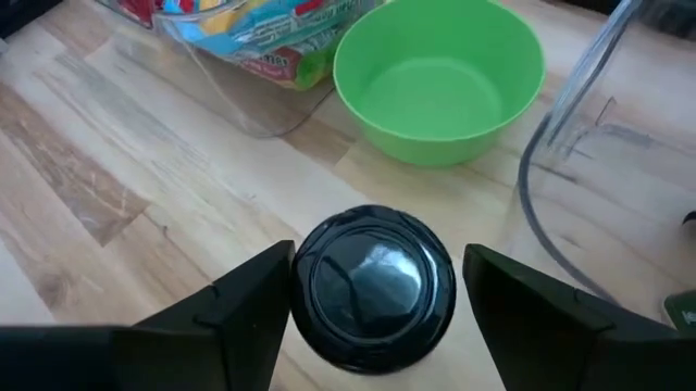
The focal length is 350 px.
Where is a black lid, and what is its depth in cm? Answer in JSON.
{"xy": [373, 273], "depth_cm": 9.2}
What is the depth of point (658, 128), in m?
0.22
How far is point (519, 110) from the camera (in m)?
0.19
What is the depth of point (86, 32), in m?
0.34
